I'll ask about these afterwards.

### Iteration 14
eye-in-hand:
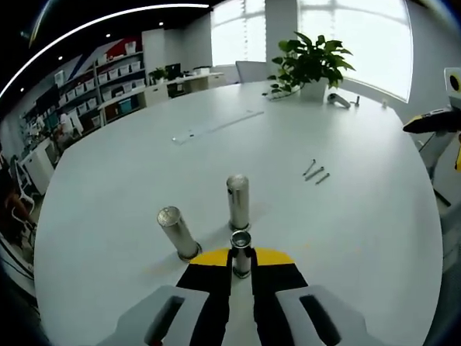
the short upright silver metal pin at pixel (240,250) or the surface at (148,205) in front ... The short upright silver metal pin at pixel (240,250).

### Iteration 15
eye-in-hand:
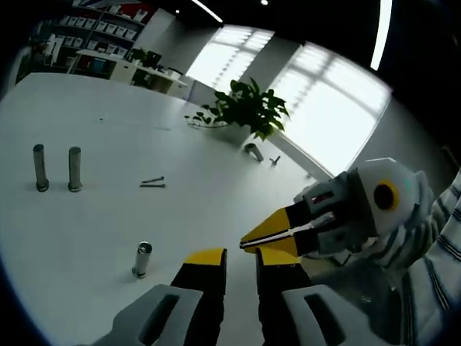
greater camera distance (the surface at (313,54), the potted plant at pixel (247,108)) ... The surface at (313,54).

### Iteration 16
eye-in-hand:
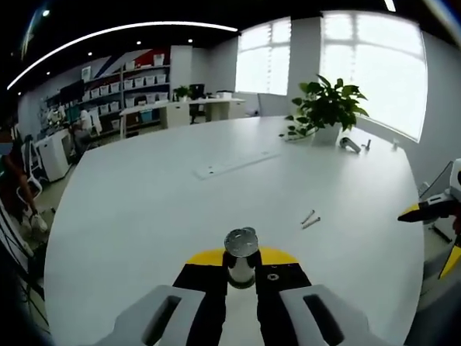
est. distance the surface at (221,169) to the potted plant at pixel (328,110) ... 614 millimetres.
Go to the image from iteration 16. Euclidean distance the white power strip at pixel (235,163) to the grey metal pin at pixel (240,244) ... 415 millimetres.

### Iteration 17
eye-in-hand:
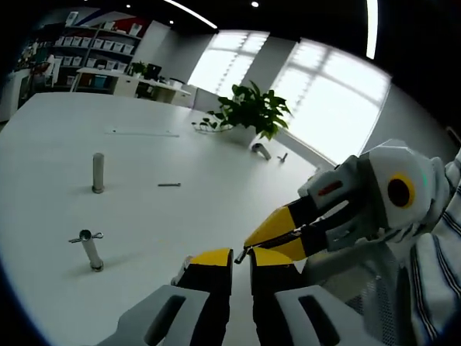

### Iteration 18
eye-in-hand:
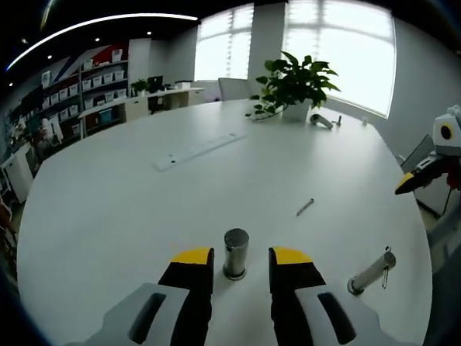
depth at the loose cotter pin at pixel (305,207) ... 238 millimetres.
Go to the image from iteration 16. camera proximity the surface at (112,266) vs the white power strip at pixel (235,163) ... The surface at (112,266).
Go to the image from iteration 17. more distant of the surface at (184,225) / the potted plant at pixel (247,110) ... The potted plant at pixel (247,110).
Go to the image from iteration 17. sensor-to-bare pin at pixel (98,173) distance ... 198 millimetres.
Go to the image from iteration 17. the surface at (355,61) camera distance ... 1565 millimetres.
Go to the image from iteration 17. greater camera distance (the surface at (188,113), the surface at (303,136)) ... The surface at (303,136).
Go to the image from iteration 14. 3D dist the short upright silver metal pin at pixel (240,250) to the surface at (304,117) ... 477 millimetres.
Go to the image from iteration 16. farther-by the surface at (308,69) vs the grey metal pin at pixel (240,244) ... 2006 millimetres.
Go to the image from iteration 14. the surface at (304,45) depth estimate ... 542 millimetres.
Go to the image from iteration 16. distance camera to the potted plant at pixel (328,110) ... 660 millimetres.
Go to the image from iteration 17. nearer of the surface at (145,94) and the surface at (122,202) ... The surface at (122,202).
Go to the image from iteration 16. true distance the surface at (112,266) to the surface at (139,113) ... 4659 millimetres.
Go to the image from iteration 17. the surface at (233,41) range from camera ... 2929 millimetres.
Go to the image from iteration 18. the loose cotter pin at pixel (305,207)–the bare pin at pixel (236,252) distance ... 164 millimetres.
